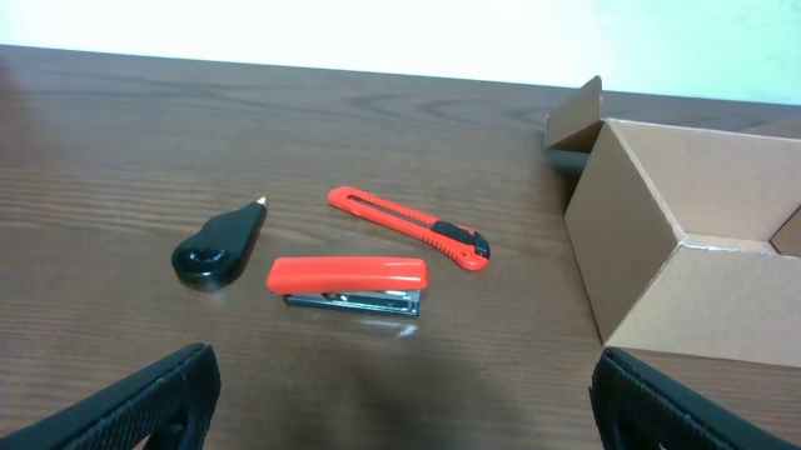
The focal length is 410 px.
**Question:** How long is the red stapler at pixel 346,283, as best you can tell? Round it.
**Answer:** 10 cm

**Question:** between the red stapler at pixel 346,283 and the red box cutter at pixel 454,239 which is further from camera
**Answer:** The red box cutter

